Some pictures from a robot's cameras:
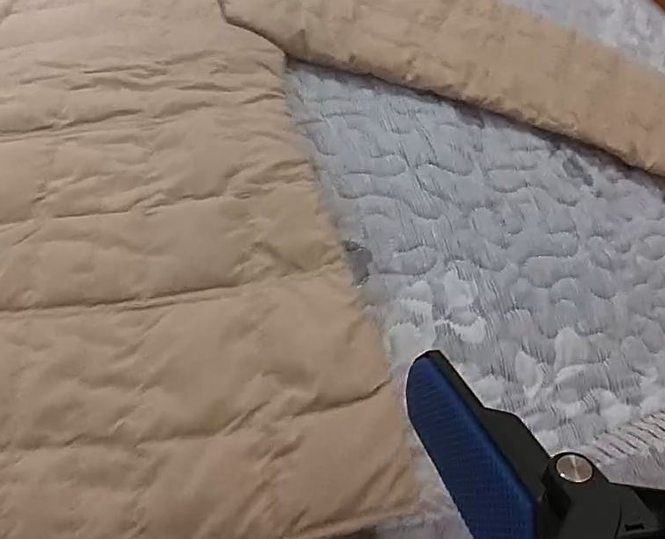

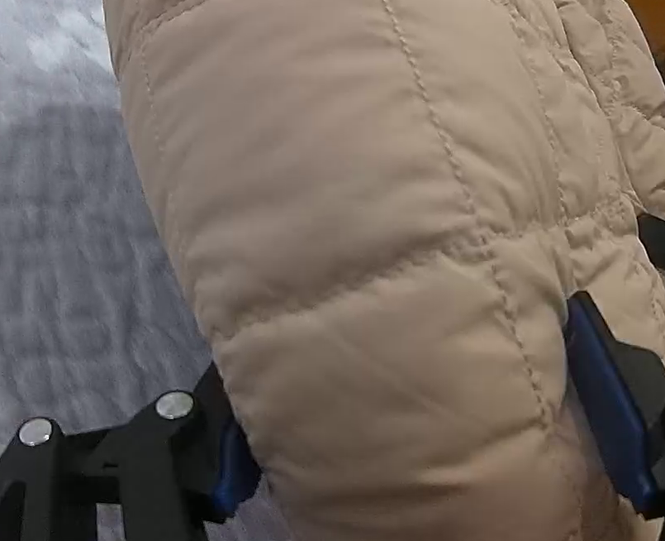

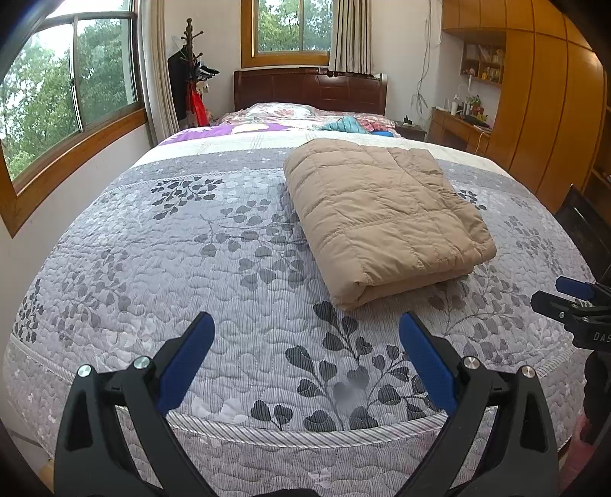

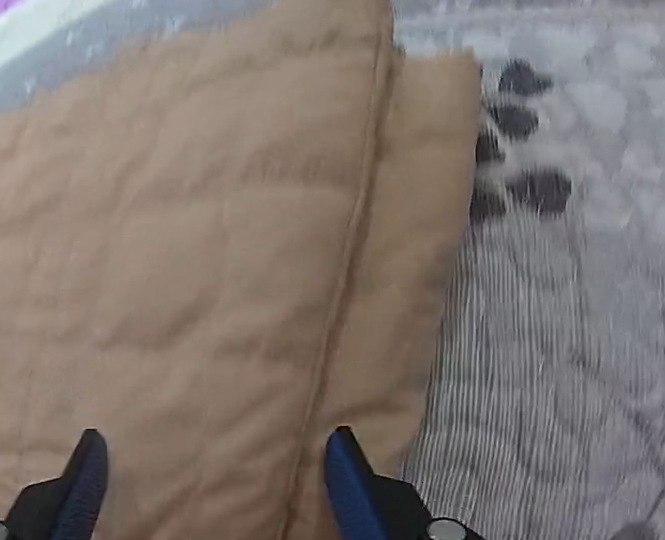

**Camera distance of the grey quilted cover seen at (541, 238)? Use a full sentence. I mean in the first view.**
Looking through the camera, the grey quilted cover seen at (541, 238) is about 0.300 m away.

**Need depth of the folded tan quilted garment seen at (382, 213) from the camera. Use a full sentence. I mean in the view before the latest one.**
The distance from the camera to the folded tan quilted garment seen at (382, 213) comes out to 0.248 m.

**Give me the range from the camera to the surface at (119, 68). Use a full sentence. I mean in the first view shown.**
Looking through the camera, the surface at (119, 68) is about 0.303 m away.

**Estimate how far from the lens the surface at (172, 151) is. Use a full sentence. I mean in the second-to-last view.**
The estimated depth of the surface at (172, 151) from the camera is 0.648 m.

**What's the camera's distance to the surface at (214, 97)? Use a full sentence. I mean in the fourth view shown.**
The camera is separated from the surface at (214, 97) by 0.190 m.

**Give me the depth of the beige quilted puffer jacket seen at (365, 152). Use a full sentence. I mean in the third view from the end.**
Relative to the camera, the beige quilted puffer jacket seen at (365, 152) sits at a depth of 0.073 m.

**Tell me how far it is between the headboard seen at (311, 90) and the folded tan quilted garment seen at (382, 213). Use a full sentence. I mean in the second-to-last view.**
The estimated distance from the folded tan quilted garment seen at (382, 213) to the headboard seen at (311, 90) is 2.709 m.

